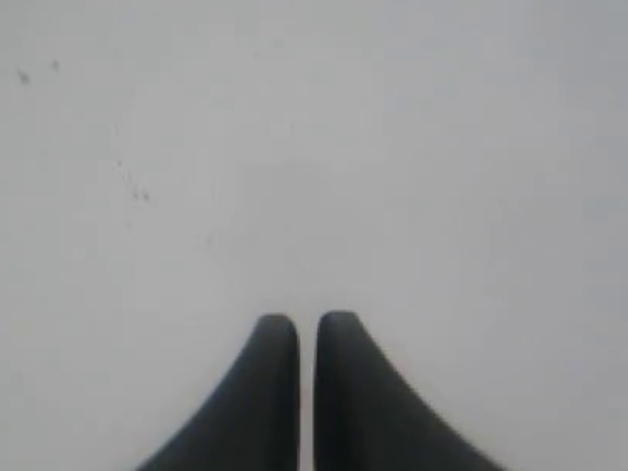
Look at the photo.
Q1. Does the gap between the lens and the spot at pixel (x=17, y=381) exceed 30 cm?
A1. yes

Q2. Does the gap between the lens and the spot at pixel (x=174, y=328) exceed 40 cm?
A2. yes

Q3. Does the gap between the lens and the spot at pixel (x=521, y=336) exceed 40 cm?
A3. yes

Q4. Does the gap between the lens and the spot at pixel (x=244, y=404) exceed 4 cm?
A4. yes

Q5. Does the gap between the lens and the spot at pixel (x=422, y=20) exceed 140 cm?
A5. no

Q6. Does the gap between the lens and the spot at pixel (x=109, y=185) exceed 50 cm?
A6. yes

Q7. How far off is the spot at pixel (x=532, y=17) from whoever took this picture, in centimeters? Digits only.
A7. 74.5

